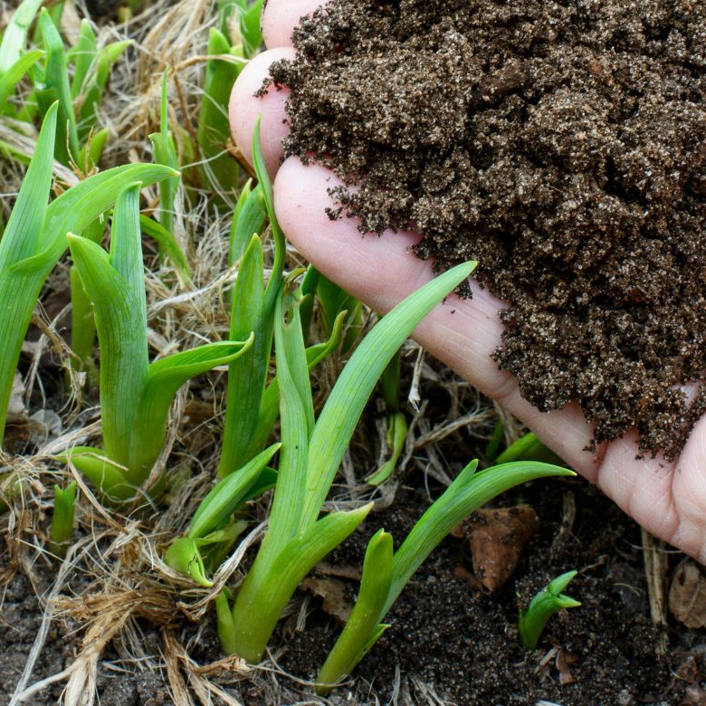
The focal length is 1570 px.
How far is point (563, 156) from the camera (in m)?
0.304
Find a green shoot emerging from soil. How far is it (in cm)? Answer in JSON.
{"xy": [545, 608], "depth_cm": 30.1}
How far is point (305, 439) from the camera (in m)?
0.277
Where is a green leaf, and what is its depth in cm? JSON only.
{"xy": [458, 510], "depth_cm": 28.2}
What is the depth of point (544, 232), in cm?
30.2
